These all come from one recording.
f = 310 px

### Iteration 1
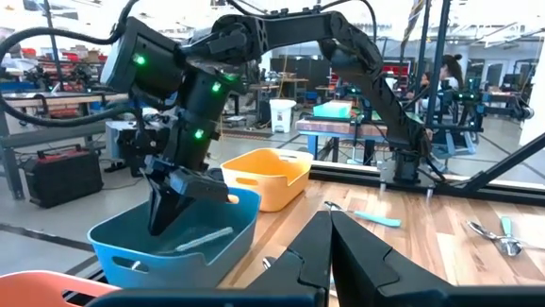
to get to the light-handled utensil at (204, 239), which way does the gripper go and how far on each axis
Move 6.4 in to the left, 7.9 in down and 12.1 in forward.
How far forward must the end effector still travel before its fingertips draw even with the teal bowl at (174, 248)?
About 11.4 in, forward only.

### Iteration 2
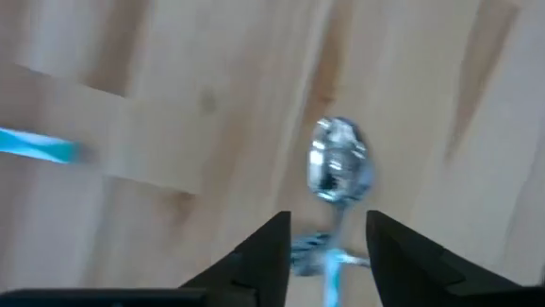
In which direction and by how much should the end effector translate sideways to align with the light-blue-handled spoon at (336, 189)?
About 0.4 in to the right.

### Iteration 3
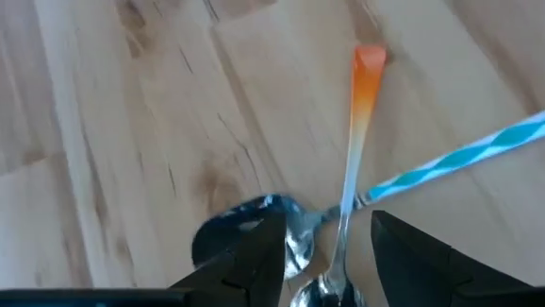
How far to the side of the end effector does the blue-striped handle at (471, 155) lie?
That's 2.6 in to the right.
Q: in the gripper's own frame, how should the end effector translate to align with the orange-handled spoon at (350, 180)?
Just 0.5 in to the right and 0.1 in up.
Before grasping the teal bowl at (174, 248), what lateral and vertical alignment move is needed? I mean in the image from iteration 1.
Shift 8.0 in to the left and 8.0 in down.
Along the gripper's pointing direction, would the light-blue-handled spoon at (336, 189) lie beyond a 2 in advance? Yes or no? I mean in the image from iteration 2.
yes
